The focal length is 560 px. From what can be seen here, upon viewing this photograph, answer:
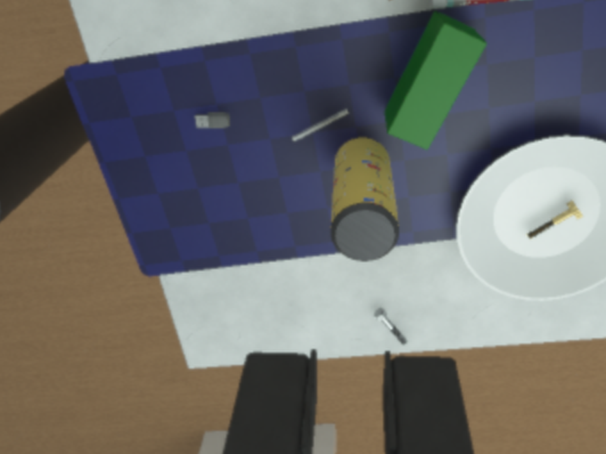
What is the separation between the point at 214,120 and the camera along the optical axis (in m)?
0.515

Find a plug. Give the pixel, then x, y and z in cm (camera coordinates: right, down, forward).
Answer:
(212, 120), at (-8.2, -10.1, 51.5)

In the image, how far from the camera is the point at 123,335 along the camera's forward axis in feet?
6.206

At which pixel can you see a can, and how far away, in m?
(364, 202), 0.414 m

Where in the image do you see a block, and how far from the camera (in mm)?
(434, 79), 433 mm

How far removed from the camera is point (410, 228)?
0.573 meters

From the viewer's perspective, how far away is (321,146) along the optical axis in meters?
0.532

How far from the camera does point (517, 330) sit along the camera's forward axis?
634mm

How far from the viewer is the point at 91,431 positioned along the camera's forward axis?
2.152m

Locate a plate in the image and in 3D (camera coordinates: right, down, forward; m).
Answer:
[540,198], at (0.238, -0.030, 0.537)

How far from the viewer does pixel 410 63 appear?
0.471 metres
